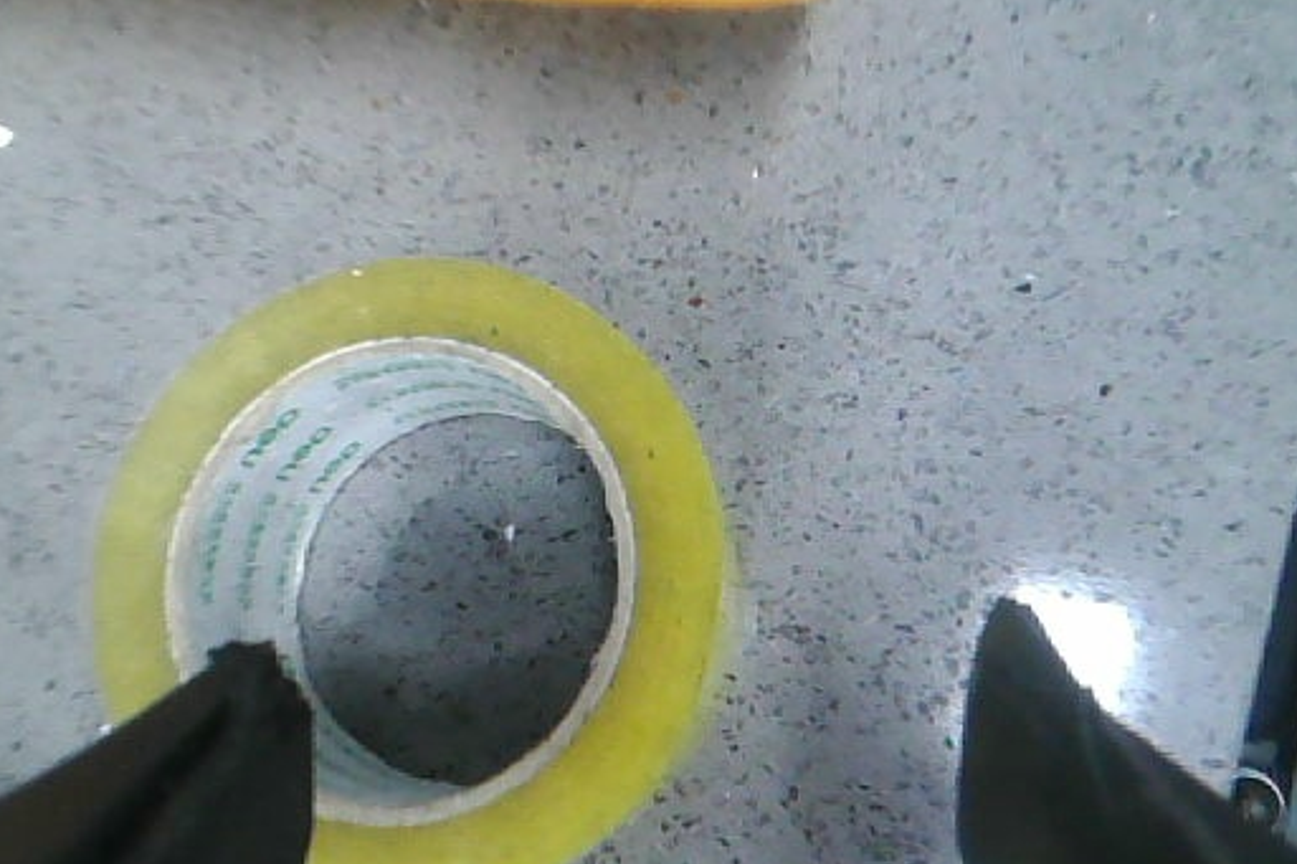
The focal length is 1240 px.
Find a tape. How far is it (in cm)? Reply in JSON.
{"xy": [383, 350], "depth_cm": 22.0}
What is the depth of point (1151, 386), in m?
0.25
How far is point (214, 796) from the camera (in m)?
0.09
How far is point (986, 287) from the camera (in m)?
0.26
